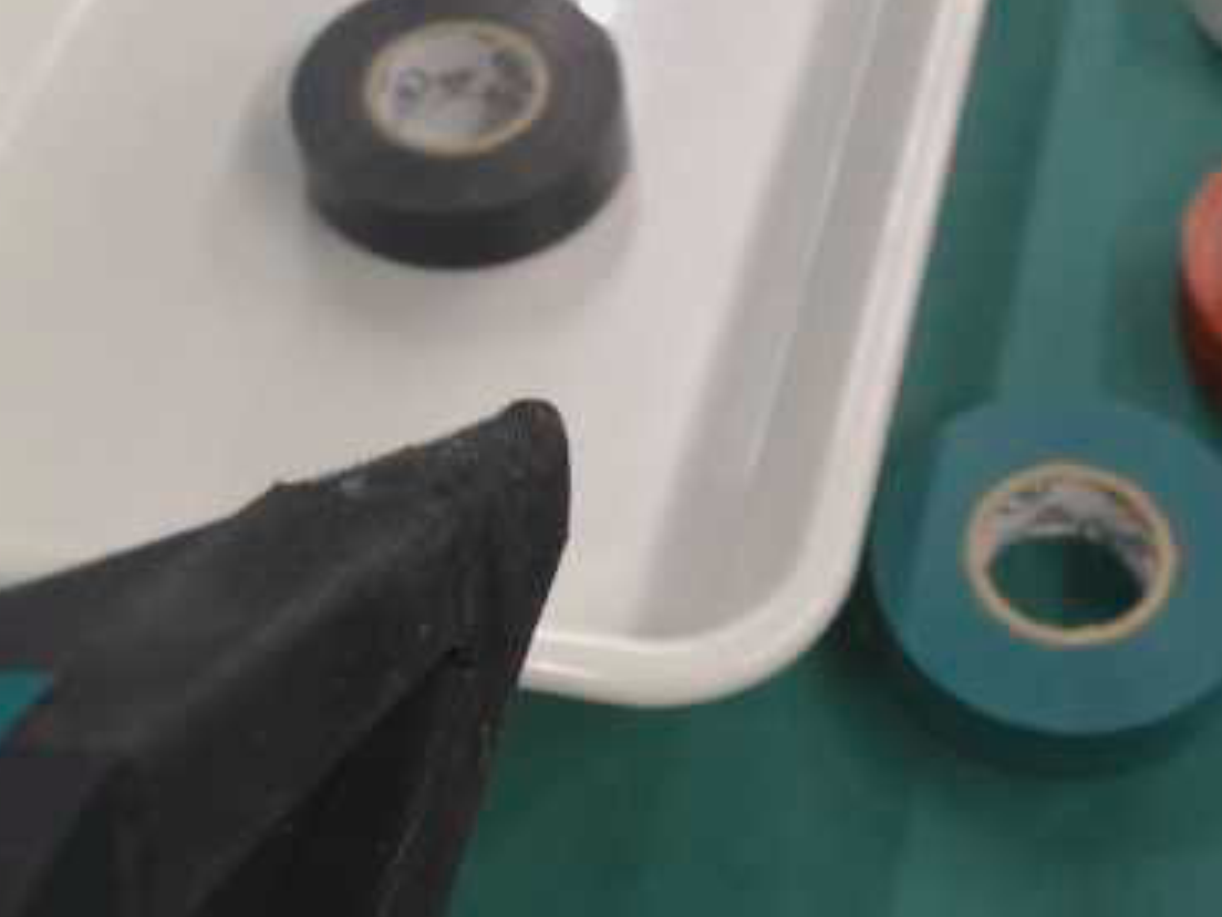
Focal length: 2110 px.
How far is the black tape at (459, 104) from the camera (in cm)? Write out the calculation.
Real span ≈ 6.4 cm
Edge pixels: (301, 148), (622, 94)
Span in pixels = sqrt((622 - 301)^2 + (148 - 94)^2) = 326 px
Depth = focal length * real span / span in pixels = 2110 * 6.4 / 326 = 41.4 cm
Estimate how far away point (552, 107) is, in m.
0.423
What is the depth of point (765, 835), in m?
0.356
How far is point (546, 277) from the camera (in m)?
0.425
